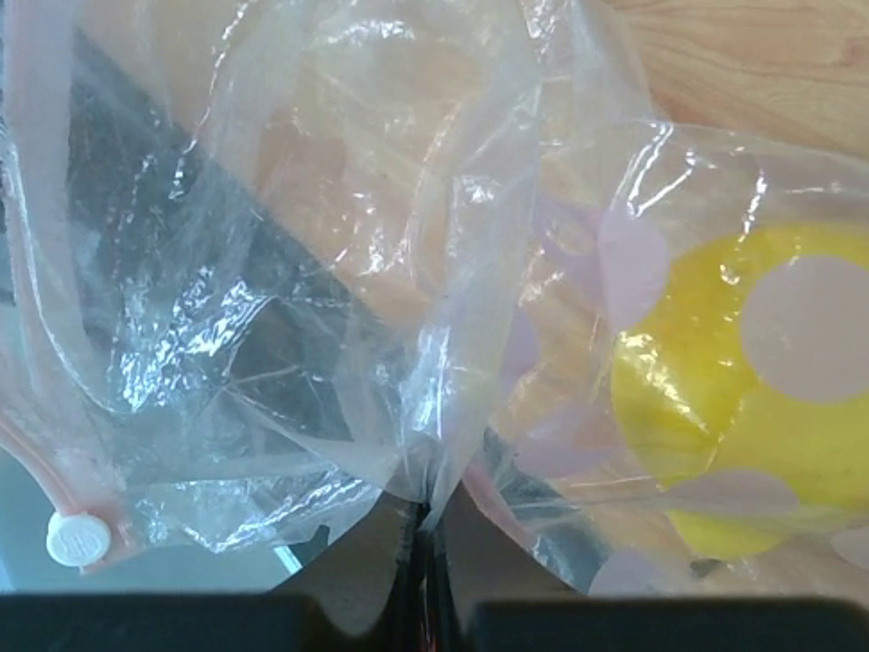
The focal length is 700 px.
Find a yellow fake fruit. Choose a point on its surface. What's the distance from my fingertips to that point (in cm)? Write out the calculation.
Where the fingertips would meet: pixel (427, 471), depth ≈ 14.9 cm
Yellow fake fruit: pixel (697, 407), depth ≈ 17.3 cm
Ahead = object depth − fingertip depth = 17.3 − 14.9 = 2.4 cm
Right of the fingertips ≈ 6.7 cm
Down from the fingertips ≈ -1.3 cm
Total distance = √(ahead² + right² + down²) = √(2.4² + 6.7² + (-1.3)²) = 7.2 cm
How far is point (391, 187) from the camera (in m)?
0.245
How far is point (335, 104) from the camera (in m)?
0.249
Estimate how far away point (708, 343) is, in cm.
17.2
